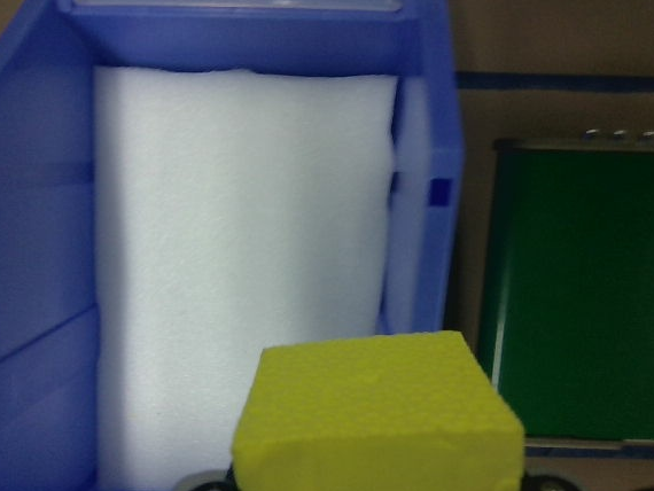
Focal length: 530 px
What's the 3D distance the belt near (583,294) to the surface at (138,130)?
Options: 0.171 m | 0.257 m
0.257 m
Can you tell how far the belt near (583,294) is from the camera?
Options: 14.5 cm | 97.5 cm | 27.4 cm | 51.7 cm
27.4 cm
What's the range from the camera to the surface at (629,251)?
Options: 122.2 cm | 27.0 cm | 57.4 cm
27.0 cm
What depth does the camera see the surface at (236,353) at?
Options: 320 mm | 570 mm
320 mm
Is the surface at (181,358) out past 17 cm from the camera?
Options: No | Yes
Yes
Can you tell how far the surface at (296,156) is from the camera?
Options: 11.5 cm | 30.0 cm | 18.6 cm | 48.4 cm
30.0 cm
